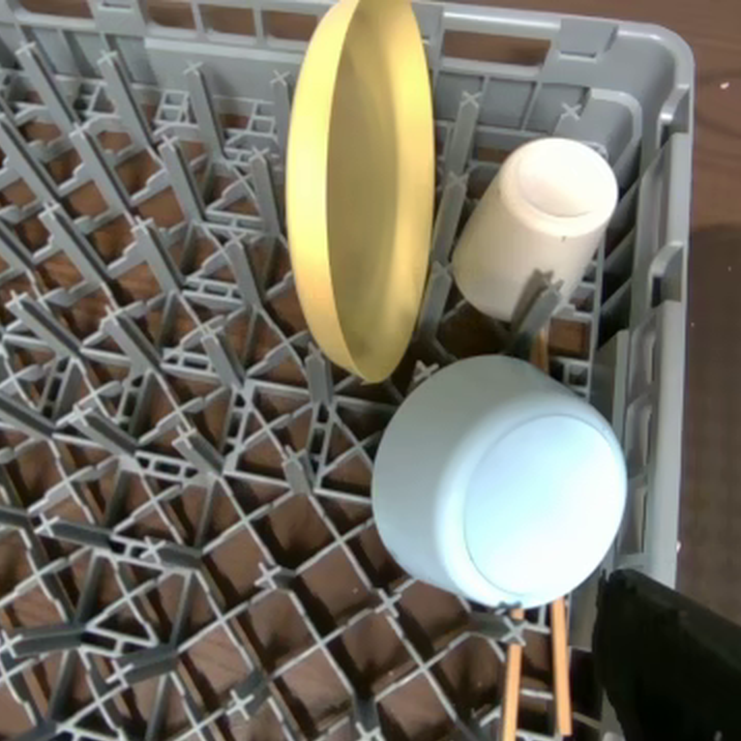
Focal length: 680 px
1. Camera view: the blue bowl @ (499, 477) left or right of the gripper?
right
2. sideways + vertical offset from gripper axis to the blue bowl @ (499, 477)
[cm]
8.8 cm right, then 8.6 cm down
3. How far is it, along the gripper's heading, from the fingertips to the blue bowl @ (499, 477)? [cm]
15.7 cm
